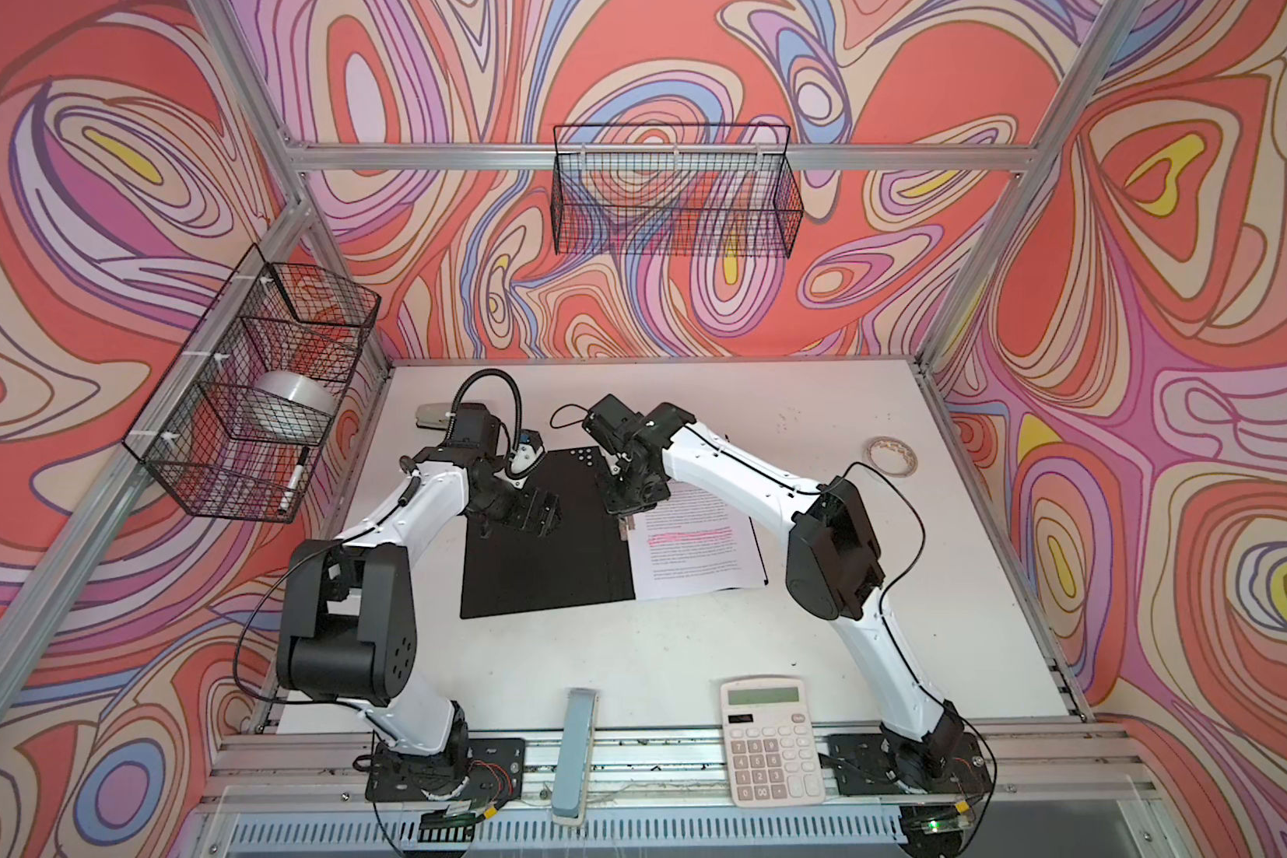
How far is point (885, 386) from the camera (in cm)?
121.4
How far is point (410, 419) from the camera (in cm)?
111.9
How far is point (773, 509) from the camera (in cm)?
58.4
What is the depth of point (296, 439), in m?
0.77
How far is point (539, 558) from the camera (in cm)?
94.6
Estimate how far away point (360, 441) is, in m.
1.16
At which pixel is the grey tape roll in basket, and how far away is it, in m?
(319, 398), 0.750 m
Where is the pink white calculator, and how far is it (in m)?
(774, 758), 0.737 m
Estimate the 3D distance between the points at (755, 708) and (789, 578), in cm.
28.4
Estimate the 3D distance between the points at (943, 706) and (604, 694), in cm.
43.1
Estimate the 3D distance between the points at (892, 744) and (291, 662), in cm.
64.9
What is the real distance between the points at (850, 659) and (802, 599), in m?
0.11
